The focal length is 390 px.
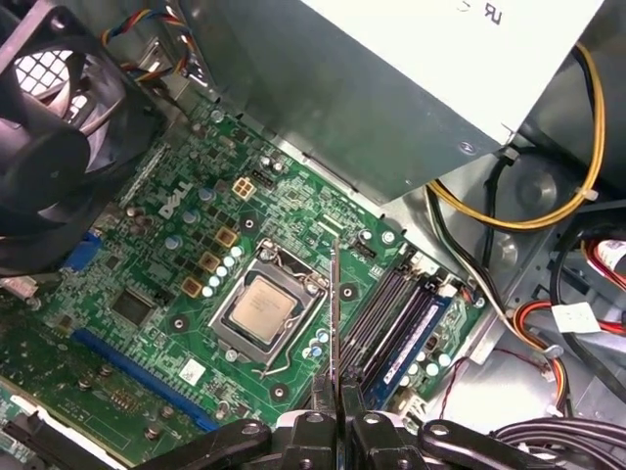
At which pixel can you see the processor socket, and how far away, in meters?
[265, 308], 0.234 meters

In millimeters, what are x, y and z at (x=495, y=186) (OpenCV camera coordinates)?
(124, -36, 261)

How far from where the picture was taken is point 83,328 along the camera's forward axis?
0.760 feet

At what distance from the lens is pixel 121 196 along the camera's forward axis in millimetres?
238

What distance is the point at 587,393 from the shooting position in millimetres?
208

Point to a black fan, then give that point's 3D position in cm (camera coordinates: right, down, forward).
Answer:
(49, 128), at (-9.0, -3.8, 13.2)

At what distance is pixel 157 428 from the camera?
19.3cm

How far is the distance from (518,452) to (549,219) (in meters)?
0.147

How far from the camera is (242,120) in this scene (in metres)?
0.253

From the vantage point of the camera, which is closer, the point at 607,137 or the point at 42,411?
the point at 42,411

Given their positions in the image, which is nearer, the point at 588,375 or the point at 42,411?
the point at 42,411

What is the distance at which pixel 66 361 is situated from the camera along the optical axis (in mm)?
197

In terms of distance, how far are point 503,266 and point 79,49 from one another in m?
0.259

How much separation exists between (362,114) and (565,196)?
19.7 centimetres

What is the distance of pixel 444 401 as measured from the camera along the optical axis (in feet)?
0.817

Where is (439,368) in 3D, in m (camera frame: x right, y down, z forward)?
(0.080, 0.081, 0.242)

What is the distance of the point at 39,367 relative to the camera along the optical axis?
181 millimetres

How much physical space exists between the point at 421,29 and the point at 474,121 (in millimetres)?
29

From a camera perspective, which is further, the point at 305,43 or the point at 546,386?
the point at 546,386
